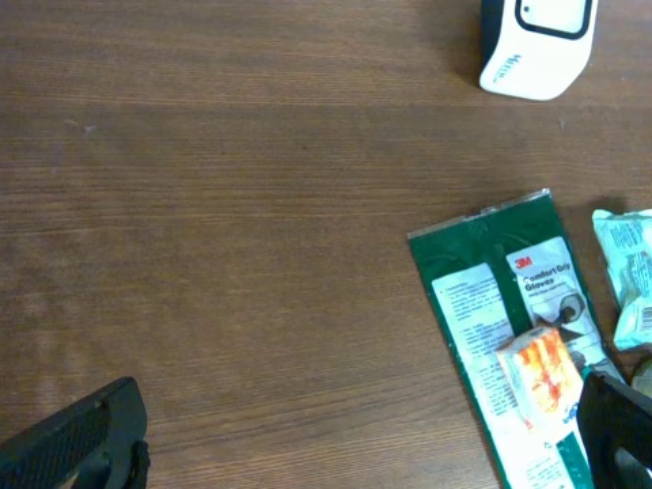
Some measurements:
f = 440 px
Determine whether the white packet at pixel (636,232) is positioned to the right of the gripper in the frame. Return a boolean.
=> True
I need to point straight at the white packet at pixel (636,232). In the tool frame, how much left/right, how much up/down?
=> 23.8 cm right and 8.7 cm down
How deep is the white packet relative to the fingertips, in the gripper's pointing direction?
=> 27.9 cm
